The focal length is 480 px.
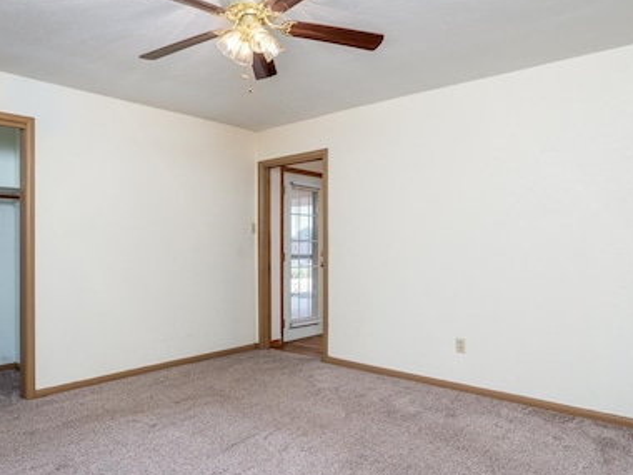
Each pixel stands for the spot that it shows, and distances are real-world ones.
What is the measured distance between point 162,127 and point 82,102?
79 cm

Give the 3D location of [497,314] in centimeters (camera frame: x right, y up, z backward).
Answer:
(134, -59, -387)

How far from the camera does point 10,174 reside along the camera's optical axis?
13.7ft

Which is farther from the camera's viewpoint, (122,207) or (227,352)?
(227,352)

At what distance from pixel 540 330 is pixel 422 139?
175 centimetres

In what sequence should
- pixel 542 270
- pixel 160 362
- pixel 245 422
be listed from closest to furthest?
pixel 245 422 → pixel 542 270 → pixel 160 362

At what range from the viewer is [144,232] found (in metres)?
4.26

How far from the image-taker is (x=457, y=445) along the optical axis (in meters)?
2.93

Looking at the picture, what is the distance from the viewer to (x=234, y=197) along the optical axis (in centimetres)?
516

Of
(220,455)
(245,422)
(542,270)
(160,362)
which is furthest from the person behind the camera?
(160,362)

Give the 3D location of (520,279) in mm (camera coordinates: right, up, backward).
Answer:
(1470, -313, -3790)

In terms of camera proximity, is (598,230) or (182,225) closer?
(598,230)

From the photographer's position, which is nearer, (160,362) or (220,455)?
(220,455)

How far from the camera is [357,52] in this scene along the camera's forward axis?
3208 millimetres

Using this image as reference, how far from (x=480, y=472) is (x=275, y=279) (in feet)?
11.0

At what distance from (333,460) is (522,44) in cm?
278

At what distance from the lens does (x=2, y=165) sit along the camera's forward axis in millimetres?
4119

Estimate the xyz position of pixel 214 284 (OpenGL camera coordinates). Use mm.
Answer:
(-1082, -486, -4909)

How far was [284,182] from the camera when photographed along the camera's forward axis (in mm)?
5770

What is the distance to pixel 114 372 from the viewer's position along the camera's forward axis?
3.97 m

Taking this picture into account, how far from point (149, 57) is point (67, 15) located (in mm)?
502

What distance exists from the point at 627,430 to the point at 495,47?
2557 mm

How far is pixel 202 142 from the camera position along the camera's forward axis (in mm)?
4824
